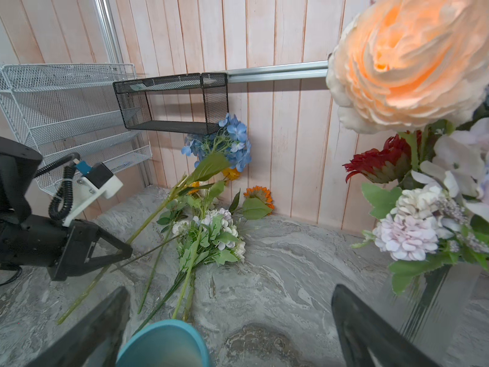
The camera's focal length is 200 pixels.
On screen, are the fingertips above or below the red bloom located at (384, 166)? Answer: Below.
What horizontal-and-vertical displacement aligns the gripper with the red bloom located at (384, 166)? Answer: Right 171 mm, up 1 mm.
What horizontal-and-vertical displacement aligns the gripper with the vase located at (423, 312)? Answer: Right 249 mm, down 169 mm.
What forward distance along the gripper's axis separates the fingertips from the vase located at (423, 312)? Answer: Roughly 96 mm.
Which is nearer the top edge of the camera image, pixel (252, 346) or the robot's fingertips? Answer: The robot's fingertips.
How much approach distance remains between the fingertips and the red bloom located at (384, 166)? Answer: Roughly 140 mm.
